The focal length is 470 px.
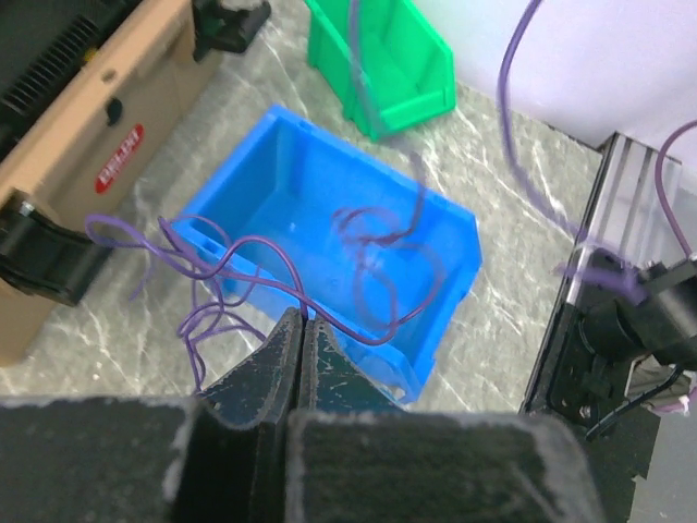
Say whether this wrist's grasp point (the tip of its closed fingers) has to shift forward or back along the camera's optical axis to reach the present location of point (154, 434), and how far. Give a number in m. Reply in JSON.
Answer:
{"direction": "back", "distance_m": 0.117}

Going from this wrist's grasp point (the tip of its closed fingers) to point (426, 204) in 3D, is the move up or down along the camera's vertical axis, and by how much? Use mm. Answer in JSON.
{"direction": "up", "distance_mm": 68}

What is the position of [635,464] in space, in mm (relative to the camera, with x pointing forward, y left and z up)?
(458, -275, -195)

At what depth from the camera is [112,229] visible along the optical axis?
0.462 m

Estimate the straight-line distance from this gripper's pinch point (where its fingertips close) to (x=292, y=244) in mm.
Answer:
345

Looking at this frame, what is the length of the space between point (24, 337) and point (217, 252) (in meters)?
0.191

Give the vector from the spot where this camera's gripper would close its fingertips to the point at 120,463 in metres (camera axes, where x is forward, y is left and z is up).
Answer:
(-0.118, 0.002, 0.005)

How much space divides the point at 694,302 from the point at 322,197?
0.331m

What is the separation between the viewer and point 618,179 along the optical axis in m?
0.605

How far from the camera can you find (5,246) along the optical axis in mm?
284

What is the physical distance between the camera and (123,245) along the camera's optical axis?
443 mm

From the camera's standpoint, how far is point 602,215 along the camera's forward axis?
1.891ft

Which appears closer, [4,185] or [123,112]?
[4,185]

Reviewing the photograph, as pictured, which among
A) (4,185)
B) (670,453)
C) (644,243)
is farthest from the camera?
(644,243)

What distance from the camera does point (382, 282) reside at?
19.32 inches

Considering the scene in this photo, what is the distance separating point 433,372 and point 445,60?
34.3 cm

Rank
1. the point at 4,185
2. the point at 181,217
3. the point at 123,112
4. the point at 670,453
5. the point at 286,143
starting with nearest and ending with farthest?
the point at 4,185 < the point at 181,217 < the point at 123,112 < the point at 286,143 < the point at 670,453

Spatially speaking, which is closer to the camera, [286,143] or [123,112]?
[123,112]

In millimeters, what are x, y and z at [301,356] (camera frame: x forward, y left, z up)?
(103, 10, -21)

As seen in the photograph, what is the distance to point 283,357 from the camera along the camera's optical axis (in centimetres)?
10.1

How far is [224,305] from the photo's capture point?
1.468 ft

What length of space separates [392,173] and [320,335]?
312mm

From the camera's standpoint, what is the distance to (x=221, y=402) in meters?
0.076

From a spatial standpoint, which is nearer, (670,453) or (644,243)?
(670,453)

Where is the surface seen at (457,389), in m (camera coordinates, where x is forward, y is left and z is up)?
(0.462, -0.106, -0.125)

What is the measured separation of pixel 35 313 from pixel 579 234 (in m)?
0.571

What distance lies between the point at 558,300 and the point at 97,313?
0.473 m
